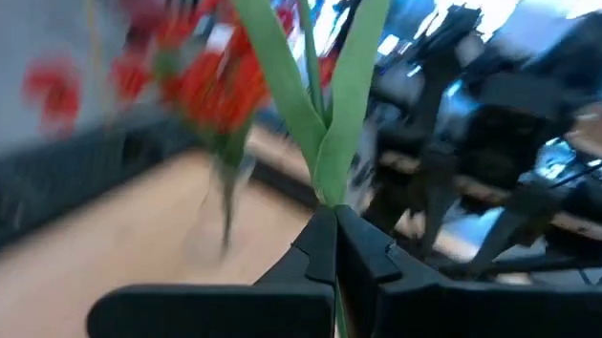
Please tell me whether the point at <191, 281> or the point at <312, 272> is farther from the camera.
point at <191, 281>
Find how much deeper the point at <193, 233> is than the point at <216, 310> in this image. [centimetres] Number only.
37.1
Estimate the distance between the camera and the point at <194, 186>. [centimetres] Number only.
47.6
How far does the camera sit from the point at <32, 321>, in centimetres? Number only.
27.1
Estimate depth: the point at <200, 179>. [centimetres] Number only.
49.2
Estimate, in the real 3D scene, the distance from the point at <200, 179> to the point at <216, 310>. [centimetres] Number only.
48.1
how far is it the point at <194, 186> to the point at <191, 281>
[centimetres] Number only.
16.4
